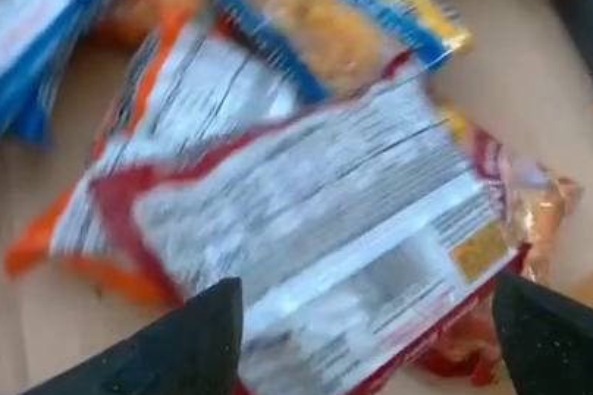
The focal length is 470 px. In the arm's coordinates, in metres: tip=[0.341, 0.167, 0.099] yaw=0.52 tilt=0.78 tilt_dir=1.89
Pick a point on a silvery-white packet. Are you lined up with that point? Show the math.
Silvery-white packet: pixel (325, 243)
Going straight down, the gripper lands at: (332, 333)
Error right in the picture ≈ -0.004 m
Error up in the picture ≈ 0.028 m
Picture right, in the arm's axes = (cos(yaw), sin(yaw)) = (cos(0.52), sin(0.52)) = (0.868, 0.497)
Picture up, in the arm's axes = (-sin(yaw), cos(yaw)) = (-0.497, 0.868)
Move = error right × picture right + error up × picture up = -0.004 × (0.868, 0.497) + 0.028 × (-0.497, 0.868) = (-0.017, 0.022) m
New position = tip + move = (0.341, 0.167) + (-0.017, 0.022) = (0.324, 0.189) m
Length of the move = √((-0.017)² + 0.022²) = 0.028 m
Lined up (within 0.02 m)? 0.028 ≥ 0.02, so no
